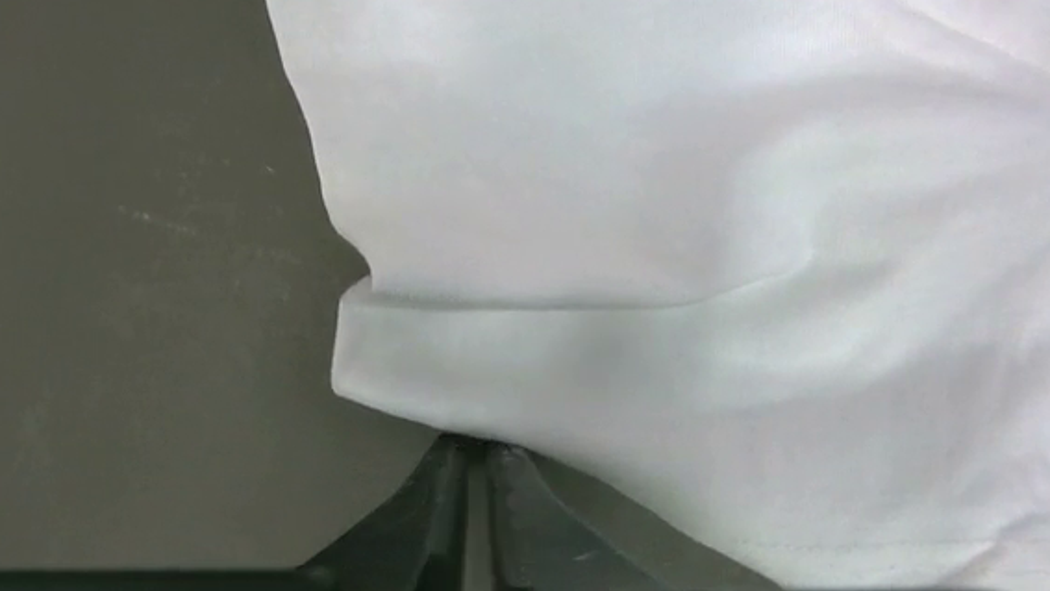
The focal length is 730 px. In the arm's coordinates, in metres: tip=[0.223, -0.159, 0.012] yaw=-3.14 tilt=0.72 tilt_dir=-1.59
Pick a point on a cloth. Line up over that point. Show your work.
Cloth: pixel (689, 186)
Where the gripper would land: (475, 450)
Gap right in the picture ≈ 0.041 m
Gap up in the picture ≈ 0.053 m
Picture right, in the arm's axes = (cos(yaw), sin(yaw)) = (cos(-3.14), sin(-3.14)) = (-1.000, -0.002)
Picture up, in the arm's axes = (-sin(yaw), cos(yaw)) = (0.002, -1.000)
Move = gap right × picture right + gap up × picture up = 0.041 × (-1.000, -0.002) + 0.053 × (0.002, -1.000) = (-0.041, -0.053) m
Target = tip + move = (0.223, -0.159) + (-0.041, -0.053) = (0.182, -0.212) m
Length of the move = √((-0.041)² + (-0.053)²) = 0.067 m
Lined up to begin with (within 0.02 m)? 0.067 ≥ 0.02, so no
